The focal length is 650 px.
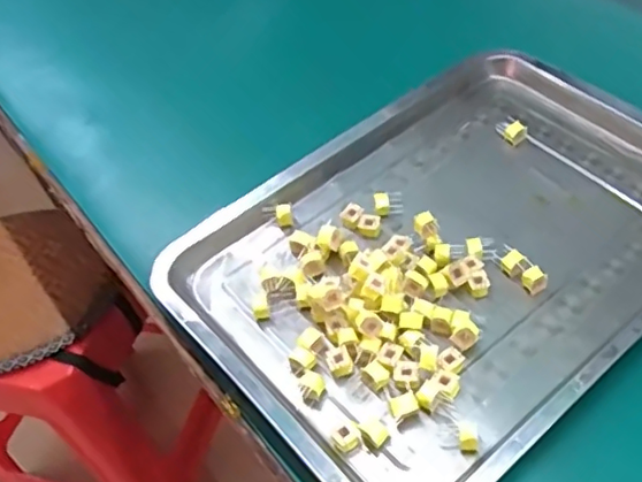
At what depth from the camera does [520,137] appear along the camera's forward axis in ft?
1.783

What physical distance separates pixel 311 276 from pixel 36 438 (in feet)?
2.999

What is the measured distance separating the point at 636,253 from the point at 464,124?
0.190m

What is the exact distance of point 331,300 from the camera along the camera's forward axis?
17.15 inches

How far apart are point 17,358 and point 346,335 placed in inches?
22.79

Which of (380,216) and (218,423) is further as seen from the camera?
(218,423)

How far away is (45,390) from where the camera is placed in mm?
858

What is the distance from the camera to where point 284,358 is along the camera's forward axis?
16.91 inches

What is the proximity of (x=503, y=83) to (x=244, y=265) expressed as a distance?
28.9 centimetres

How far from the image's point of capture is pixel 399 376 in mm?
408

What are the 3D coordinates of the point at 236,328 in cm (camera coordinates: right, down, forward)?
(-5.8, 6.2, 46.4)

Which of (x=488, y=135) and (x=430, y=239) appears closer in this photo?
(x=430, y=239)

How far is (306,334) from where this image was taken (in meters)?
0.438

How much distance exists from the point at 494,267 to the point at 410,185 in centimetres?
11.1

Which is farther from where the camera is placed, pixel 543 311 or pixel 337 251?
pixel 337 251

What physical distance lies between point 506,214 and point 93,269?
0.635 metres

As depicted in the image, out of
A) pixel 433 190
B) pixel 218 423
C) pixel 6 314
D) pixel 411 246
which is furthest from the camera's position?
pixel 218 423

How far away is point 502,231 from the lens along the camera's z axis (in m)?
0.492

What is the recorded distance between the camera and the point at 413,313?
43.1 cm

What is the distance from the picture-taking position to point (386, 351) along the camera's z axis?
0.422 meters

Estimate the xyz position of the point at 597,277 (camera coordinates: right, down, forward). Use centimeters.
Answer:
(19.8, 2.6, 44.6)

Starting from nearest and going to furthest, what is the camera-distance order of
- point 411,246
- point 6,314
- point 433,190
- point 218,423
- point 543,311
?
point 543,311 → point 411,246 → point 433,190 → point 6,314 → point 218,423

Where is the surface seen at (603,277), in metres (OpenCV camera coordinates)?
(0.202, 0.026, 0.445)
